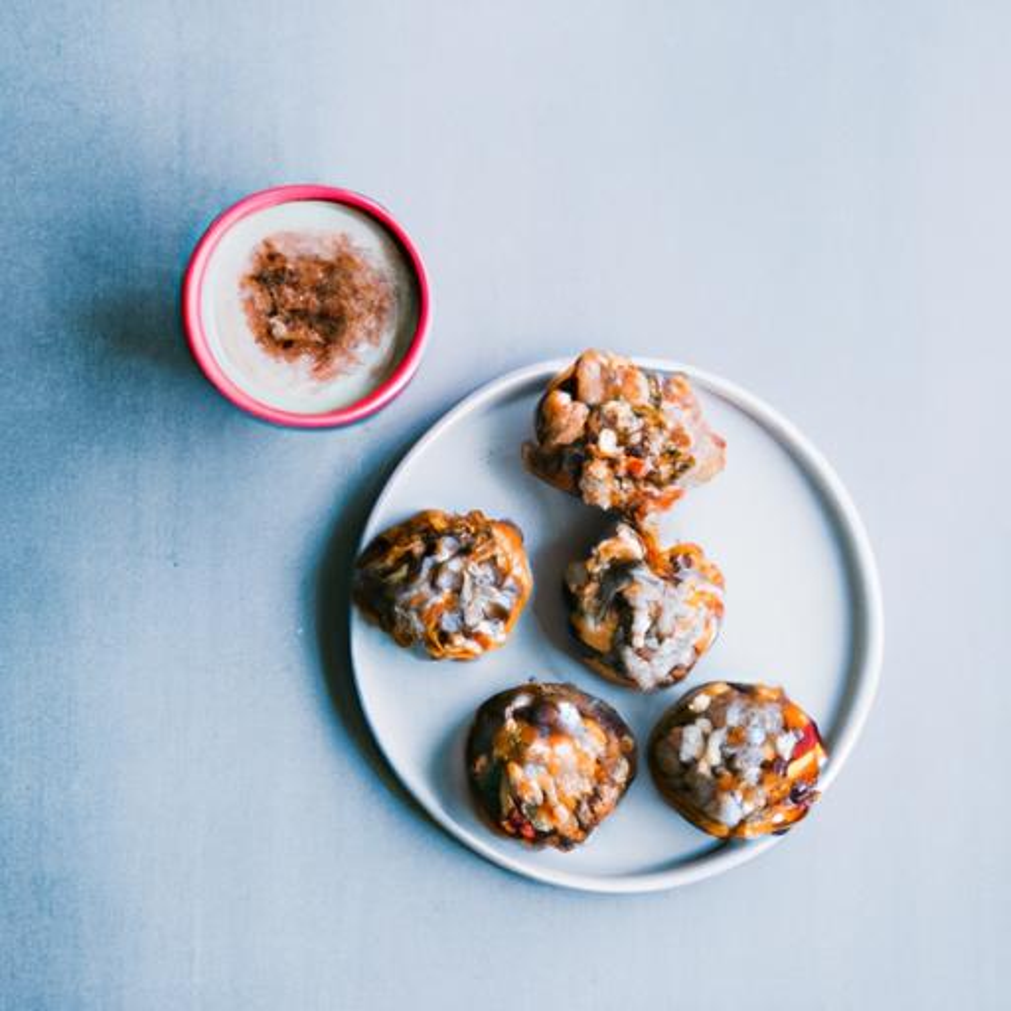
(1) From this photo, how wide is the muffin seen at column 622, row 437, in cm? Just the number.
Solution: 7.2
(2) What's the white ceramic plate's width, in cm? Just the number.
Solution: 20.9
(3) Estimate the small round bowl seen at column 206, row 346's real width, not how big it looks in the image. Give it in cm. Just the number.
Solution: 9.0
(4) 20 centimetres of clearance, enough for the creamy dip in bowl seen at column 307, row 307? (Y/N)
Solution: Y
